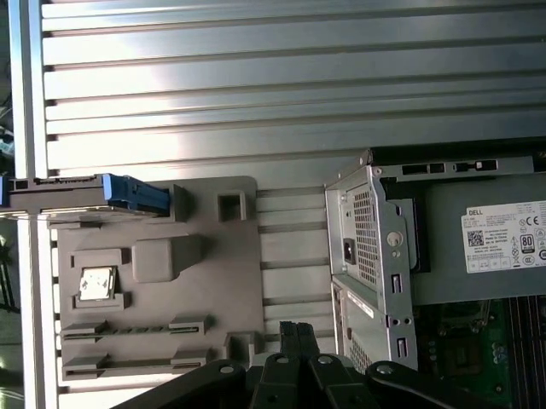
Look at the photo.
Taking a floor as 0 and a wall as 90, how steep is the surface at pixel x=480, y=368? ~3°.
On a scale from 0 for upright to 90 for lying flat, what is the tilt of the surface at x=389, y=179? ~82°.
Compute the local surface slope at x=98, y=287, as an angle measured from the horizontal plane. ~12°.
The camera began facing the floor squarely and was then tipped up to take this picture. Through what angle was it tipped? ~4°.
